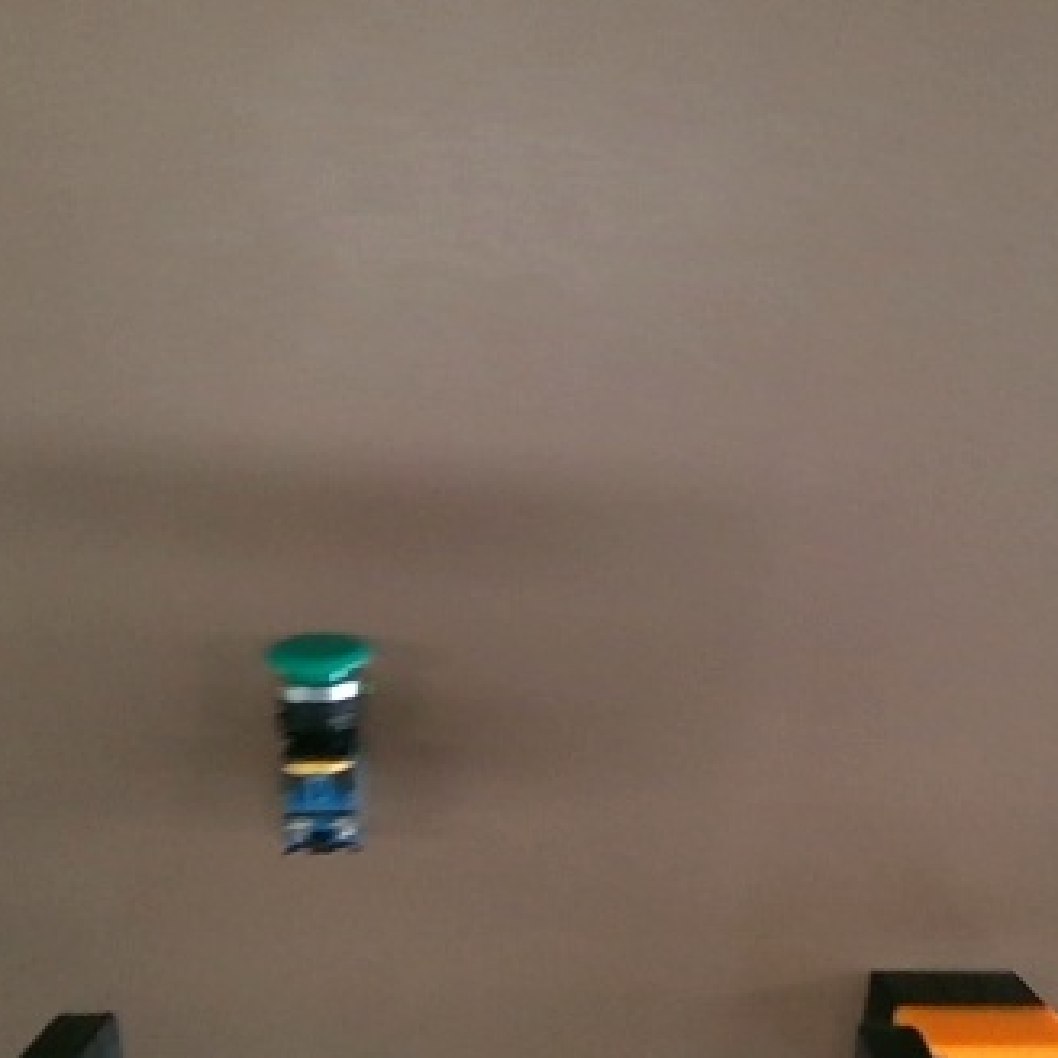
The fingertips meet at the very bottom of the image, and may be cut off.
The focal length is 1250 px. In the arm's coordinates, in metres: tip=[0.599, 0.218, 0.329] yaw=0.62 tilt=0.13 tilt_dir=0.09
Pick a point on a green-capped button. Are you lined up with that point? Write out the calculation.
Green-capped button: pixel (304, 659)
Where the gripper would land: (447, 600)
Error right in the image ≈ -0.053 m
Error up in the image ≈ -0.016 m
Image right, in the arm's axes = (cos(yaw), sin(yaw)) = (cos(0.62), sin(0.62)) = (0.814, 0.581)
Image up, in the arm's axes = (-sin(yaw), cos(yaw)) = (-0.581, 0.814)
Move = error right × image right + error up × image up = -0.053 × (0.814, 0.581) + (-0.016) × (-0.581, 0.814) = (-0.034, -0.044) m
Target = tip + move = (0.599, 0.218) + (-0.034, -0.044) = (0.565, 0.174) m
Distance to move = √((-0.034)² + (-0.044)²) = 0.056 m
Lined up (within 0.02 m)? 0.056 ≥ 0.02, so no
